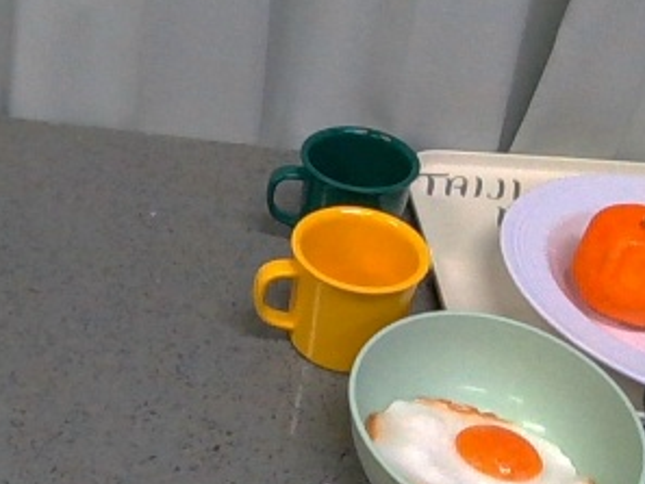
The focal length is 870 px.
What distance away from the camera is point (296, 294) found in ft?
1.59

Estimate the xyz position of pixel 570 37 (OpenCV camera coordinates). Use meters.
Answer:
(0.175, -0.147, 0.645)

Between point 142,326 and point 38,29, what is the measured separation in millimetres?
278

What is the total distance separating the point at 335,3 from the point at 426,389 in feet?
1.00

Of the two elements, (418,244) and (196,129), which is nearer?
(418,244)

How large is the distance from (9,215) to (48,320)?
115 mm

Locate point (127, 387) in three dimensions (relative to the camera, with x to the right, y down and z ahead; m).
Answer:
(-0.106, 0.079, 0.465)

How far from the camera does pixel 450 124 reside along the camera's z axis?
687 millimetres

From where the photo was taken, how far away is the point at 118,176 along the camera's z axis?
2.091 ft

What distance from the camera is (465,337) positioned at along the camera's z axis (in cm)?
46.8

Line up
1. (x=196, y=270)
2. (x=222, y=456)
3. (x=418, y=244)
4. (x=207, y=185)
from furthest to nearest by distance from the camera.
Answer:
(x=207, y=185) → (x=196, y=270) → (x=418, y=244) → (x=222, y=456)

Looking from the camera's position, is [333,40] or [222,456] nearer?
[222,456]

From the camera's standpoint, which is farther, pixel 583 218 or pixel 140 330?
pixel 583 218

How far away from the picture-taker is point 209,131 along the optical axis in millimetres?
691

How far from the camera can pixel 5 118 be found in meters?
0.69

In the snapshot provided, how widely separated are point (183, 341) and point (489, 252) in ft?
0.76

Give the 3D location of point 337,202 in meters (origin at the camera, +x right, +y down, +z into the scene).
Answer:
(0.008, -0.024, 0.536)

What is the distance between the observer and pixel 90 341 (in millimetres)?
489

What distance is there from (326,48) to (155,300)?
0.25m

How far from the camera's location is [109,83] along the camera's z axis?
26.27 inches

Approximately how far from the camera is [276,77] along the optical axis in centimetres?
67.6

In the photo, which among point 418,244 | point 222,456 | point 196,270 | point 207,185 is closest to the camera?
point 222,456

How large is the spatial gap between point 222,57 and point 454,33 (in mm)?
171
